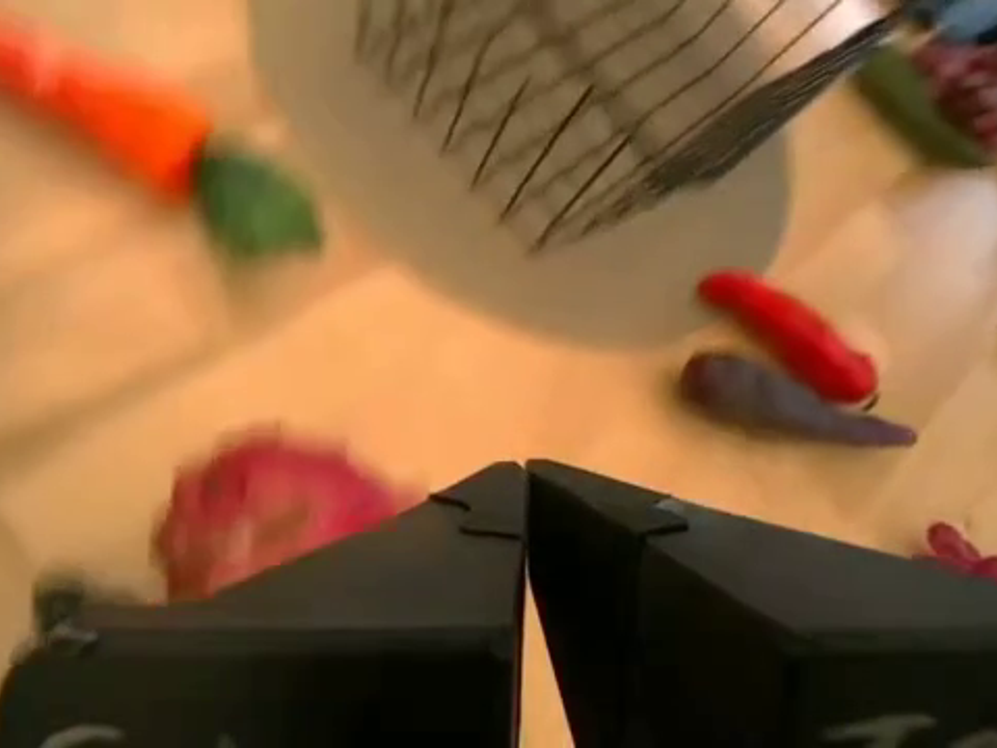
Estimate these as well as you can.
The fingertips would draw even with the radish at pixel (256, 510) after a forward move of 3.4 in.
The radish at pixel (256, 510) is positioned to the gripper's left.
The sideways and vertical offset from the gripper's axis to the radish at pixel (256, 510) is 2.8 in left and 2.1 in down.
